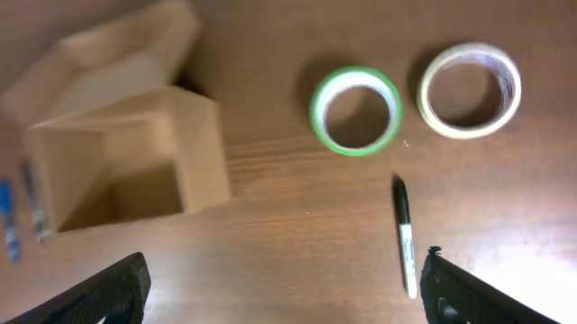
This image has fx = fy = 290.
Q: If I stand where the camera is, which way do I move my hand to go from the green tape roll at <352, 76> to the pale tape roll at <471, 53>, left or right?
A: Right.
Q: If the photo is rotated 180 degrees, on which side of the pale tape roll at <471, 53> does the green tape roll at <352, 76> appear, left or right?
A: Right.
